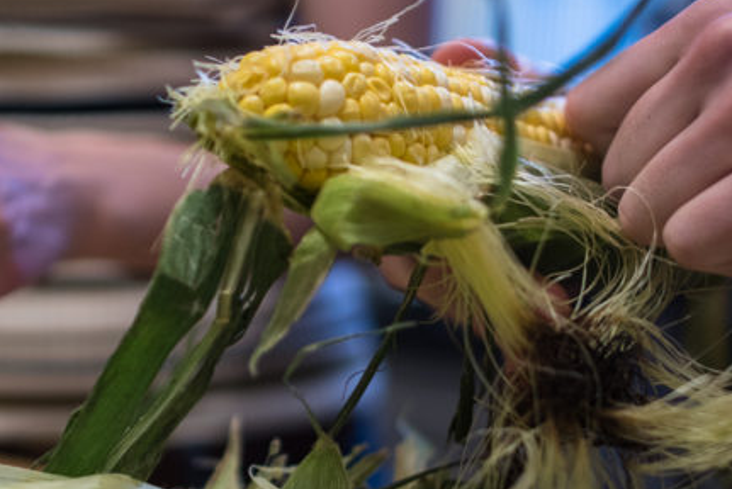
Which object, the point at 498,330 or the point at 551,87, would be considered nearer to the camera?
the point at 551,87

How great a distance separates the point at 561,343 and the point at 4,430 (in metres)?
0.65

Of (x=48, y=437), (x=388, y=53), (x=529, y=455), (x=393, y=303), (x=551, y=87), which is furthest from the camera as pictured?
(x=393, y=303)

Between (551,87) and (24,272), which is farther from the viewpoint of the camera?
(24,272)

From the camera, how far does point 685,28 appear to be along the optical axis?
1.44ft

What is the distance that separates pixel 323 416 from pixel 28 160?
0.36 metres

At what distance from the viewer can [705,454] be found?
426 mm

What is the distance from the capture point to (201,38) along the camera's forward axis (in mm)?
963

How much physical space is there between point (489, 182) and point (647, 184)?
0.06 metres

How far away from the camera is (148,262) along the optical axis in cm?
76

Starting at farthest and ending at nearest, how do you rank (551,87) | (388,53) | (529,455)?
(388,53) → (529,455) → (551,87)

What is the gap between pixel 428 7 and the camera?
0.90m

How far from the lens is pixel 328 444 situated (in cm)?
47

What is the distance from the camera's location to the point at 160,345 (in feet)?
1.51

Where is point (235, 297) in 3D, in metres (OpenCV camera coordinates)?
(-0.06, 0.02, 0.47)

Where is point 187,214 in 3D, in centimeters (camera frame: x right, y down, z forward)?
(-8, -1, 47)

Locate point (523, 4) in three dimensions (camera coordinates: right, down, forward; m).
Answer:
(0.35, -0.53, 2.40)

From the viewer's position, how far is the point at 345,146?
1.45 ft

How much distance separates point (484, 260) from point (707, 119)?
0.33ft

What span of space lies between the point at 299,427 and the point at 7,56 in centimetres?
43

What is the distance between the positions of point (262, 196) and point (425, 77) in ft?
0.32

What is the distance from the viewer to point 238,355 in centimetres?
94

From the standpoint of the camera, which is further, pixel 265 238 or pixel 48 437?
pixel 48 437
